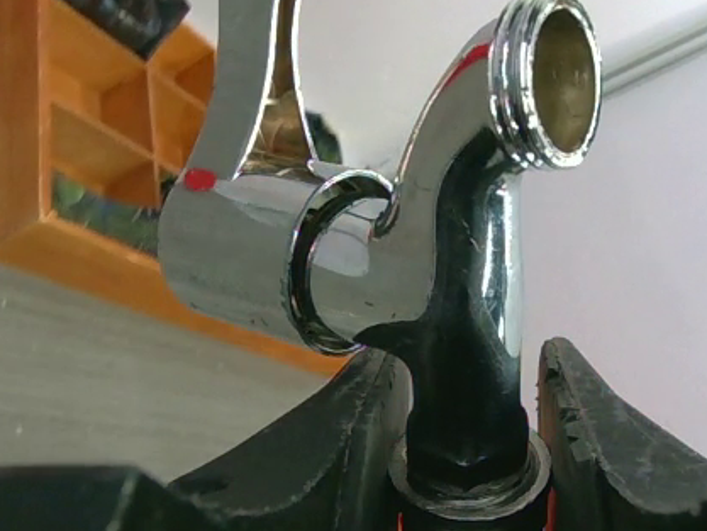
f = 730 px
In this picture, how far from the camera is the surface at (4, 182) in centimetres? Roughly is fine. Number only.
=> 43
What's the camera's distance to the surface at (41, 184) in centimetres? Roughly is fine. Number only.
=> 42
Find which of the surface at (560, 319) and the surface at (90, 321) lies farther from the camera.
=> surface at (560, 319)
